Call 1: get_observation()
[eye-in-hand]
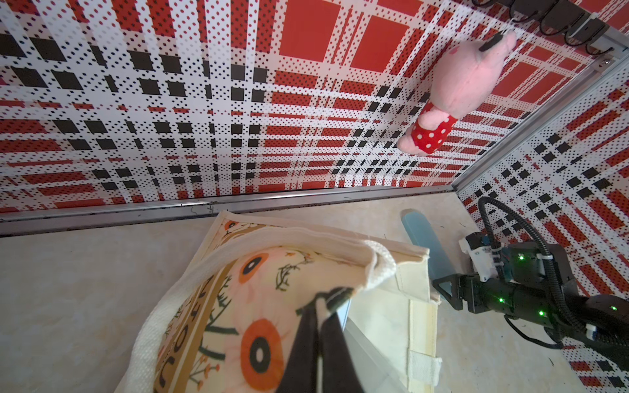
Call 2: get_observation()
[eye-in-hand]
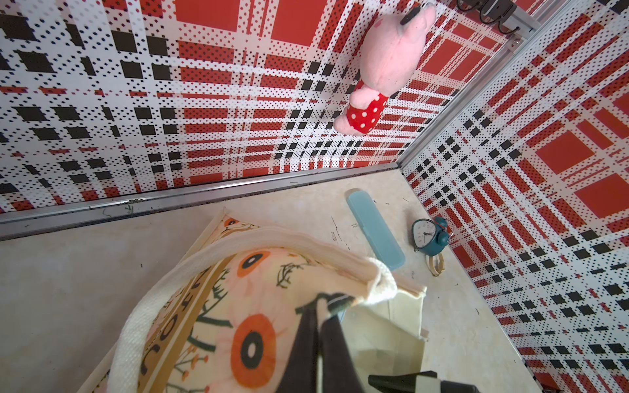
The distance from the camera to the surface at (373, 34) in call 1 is 12.6 inches.
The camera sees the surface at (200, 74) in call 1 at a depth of 11.8 inches.
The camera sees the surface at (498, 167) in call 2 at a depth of 24.7 inches.
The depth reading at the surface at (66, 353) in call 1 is 11.9 inches.
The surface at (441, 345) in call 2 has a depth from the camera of 20.3 inches.
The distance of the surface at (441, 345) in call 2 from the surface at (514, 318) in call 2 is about 12.8 inches.
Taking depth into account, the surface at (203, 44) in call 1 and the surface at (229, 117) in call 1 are 4.4 inches apart.
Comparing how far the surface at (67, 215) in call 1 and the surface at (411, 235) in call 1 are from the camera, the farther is the surface at (411, 235) in call 1.
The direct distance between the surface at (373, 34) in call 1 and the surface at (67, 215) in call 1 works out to 23.7 inches.
